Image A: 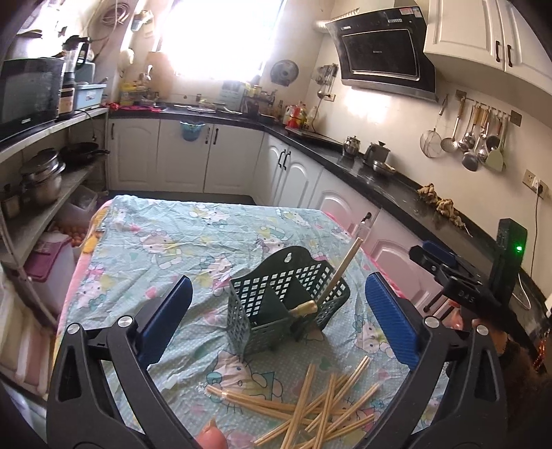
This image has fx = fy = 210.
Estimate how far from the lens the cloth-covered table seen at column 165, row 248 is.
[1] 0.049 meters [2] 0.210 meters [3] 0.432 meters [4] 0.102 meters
[3]
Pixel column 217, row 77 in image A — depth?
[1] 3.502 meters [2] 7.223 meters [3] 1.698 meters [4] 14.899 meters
[3]
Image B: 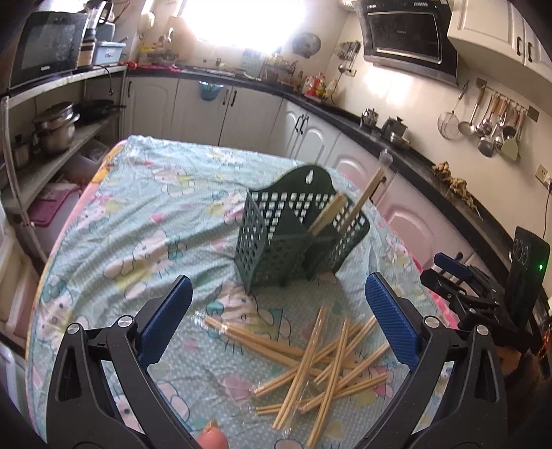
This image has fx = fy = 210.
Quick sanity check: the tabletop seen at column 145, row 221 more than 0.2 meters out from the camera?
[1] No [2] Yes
[2]
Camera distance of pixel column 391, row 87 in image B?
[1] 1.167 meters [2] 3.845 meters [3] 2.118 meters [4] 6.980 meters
[1]
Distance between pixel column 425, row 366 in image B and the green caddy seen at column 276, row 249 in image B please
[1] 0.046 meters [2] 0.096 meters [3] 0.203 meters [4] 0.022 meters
[3]
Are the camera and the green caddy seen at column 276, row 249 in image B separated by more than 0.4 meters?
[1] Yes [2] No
[2]
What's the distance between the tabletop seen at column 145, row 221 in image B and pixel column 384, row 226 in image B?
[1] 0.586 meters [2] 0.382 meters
[1]
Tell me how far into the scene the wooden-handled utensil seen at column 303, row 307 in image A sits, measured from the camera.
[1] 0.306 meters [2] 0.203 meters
[2]
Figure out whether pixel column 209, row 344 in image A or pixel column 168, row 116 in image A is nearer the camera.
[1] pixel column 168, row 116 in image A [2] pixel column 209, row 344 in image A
[2]
